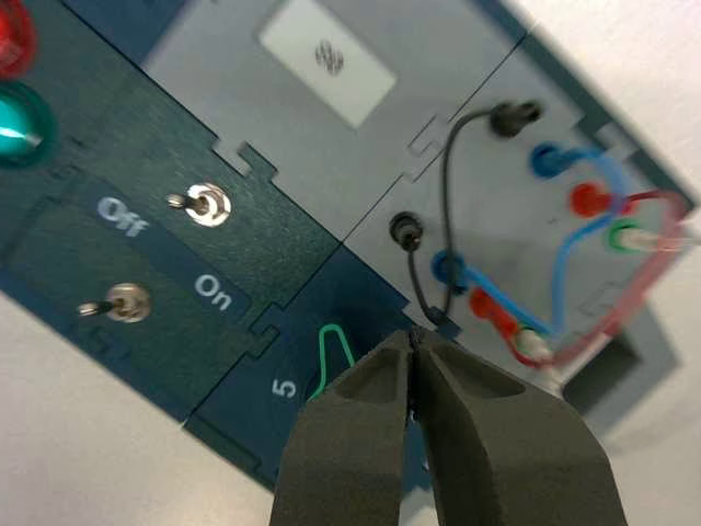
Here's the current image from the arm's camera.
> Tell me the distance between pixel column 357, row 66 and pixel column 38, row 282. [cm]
15.5 cm or so.
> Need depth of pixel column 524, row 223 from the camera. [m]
Roughly 0.182 m from the viewpoint.
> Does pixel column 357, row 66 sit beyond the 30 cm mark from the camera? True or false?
False.
